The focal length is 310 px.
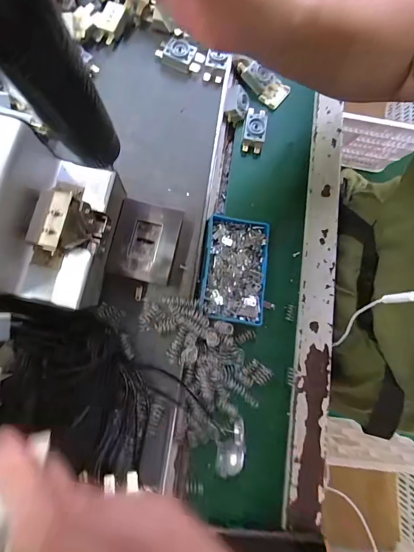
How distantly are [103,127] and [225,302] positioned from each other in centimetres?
23.7

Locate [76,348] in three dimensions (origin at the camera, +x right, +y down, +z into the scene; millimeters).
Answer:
(-128, 65, 300)

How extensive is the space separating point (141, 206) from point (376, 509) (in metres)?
1.233

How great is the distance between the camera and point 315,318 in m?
0.391

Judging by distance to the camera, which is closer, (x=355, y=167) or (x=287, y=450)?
(x=287, y=450)

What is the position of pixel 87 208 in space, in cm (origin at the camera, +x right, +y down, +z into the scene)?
(-10.1, -5.9, 24.1)

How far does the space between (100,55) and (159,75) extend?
8.3 centimetres

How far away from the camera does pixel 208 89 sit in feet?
1.155

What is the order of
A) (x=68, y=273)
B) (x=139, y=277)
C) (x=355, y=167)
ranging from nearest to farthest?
1. (x=68, y=273)
2. (x=139, y=277)
3. (x=355, y=167)

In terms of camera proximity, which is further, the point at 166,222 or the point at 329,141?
the point at 329,141

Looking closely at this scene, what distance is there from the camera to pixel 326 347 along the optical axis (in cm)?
39.4

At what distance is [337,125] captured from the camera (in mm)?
407

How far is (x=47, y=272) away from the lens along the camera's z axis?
0.815 ft

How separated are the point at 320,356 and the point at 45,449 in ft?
1.003

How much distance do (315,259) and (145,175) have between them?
22.8 cm

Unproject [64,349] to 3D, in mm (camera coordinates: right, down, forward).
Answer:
(-138, 65, 295)

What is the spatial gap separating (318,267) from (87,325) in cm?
27.3

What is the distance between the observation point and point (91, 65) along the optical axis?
321 millimetres

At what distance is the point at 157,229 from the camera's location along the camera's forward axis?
322 mm

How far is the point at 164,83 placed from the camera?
1.127 feet

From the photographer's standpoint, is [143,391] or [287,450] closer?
[143,391]

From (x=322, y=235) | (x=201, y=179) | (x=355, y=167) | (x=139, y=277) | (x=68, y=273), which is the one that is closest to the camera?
(x=68, y=273)

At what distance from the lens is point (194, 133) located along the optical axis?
35.5 cm
